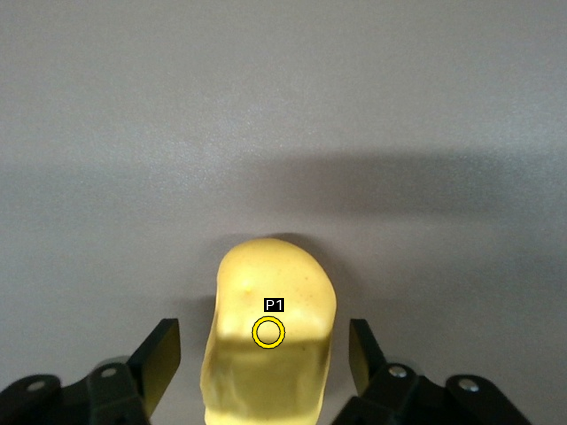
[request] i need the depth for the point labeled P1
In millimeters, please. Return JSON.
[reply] {"result_mm": 128}
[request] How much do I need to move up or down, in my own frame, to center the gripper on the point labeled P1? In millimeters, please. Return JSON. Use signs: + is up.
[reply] {"up_mm": 22}
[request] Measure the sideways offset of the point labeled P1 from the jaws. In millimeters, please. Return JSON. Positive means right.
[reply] {"right_mm": 4}
